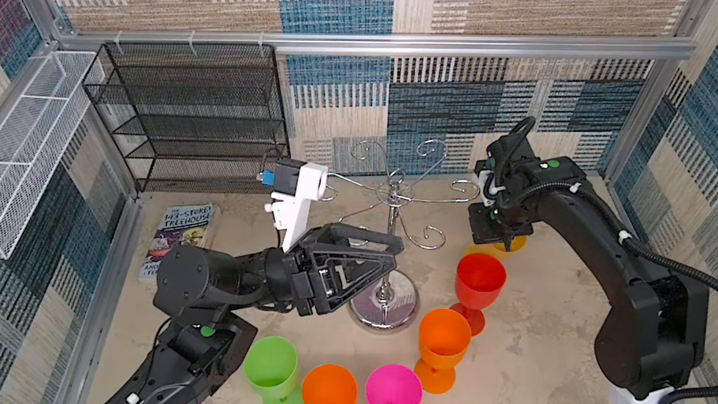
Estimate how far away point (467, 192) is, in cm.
74.3
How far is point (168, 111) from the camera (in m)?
1.12
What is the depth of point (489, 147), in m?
0.79
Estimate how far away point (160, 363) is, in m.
0.50
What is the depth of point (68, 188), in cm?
100.1
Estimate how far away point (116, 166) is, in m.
1.19
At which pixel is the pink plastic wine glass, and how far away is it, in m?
(392, 398), 0.797 m
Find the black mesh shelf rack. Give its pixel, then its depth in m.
(211, 116), 1.124 m
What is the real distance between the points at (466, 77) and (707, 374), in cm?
75.2
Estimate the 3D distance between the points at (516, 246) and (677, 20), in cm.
54.3
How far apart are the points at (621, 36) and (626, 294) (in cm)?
70.5
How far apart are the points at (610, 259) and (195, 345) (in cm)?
46.4
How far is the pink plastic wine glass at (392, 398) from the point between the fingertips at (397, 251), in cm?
39.0
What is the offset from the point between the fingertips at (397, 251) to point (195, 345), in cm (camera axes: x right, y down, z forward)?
-20.5, 9.7, 1.6
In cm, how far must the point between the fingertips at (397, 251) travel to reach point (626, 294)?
24.6
